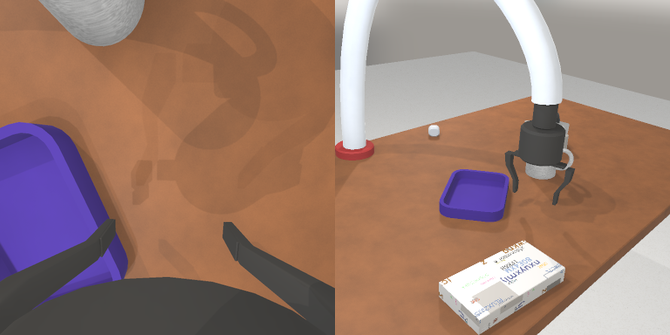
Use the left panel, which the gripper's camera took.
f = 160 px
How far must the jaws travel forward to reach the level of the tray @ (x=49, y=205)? 3.0 cm.
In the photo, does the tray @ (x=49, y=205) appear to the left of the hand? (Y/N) Y.
